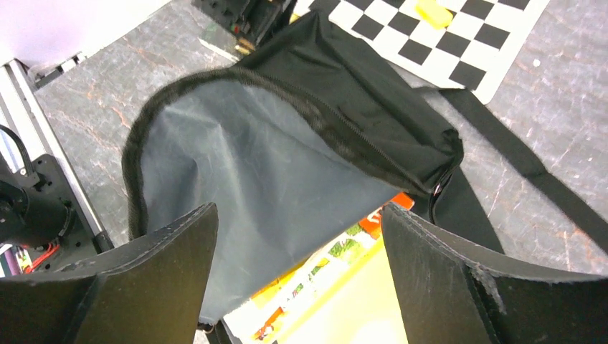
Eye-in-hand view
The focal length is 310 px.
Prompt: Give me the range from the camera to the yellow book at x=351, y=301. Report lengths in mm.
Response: 292 mm.

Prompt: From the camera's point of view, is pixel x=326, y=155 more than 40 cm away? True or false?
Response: False.

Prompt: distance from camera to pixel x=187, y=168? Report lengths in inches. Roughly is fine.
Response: 9 in.

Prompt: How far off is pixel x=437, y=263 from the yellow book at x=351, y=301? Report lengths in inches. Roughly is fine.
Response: 9 in.

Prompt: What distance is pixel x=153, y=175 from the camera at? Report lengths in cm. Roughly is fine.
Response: 20 cm.

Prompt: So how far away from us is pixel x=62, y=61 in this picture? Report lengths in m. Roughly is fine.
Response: 0.51 m.

